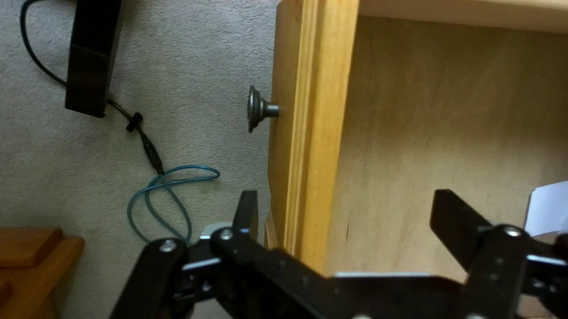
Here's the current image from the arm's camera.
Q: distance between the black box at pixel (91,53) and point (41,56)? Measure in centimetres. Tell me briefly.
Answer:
That's roughly 19.2 cm.
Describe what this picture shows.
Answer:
A black gripper is seen from above over an open wooden drawer with a dark knob, beside a light carpet with a black object and a cable on it.
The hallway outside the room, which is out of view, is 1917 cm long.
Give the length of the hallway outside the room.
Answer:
The hallway is 1917 cm long.
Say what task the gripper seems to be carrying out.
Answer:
It seems to be opening or closing a drawer, or reaching for something inside it.
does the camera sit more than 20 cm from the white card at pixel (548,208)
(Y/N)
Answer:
Y
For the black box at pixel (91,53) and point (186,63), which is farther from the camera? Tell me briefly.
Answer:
Point (186,63) is deeper.
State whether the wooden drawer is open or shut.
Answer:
The wooden drawer is open.
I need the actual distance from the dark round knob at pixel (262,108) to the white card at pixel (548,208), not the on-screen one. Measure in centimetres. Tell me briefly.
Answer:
I'd say 32.9 cm.
